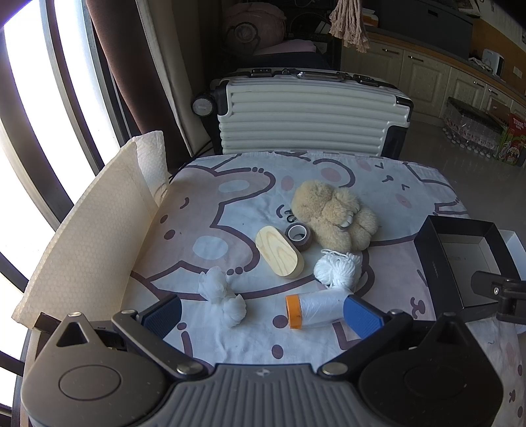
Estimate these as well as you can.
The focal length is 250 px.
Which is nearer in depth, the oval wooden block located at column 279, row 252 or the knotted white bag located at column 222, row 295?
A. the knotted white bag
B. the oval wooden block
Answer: A
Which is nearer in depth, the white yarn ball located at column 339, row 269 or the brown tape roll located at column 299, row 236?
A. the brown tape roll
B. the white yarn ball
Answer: B
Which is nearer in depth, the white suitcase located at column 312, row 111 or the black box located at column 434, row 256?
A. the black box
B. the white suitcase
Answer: A
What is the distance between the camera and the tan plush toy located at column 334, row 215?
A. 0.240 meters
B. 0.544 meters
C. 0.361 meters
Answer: C
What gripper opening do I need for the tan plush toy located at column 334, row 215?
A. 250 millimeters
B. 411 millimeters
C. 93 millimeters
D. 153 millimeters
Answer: C
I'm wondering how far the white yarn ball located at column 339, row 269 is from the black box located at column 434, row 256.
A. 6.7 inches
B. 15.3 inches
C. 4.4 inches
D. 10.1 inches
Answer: A
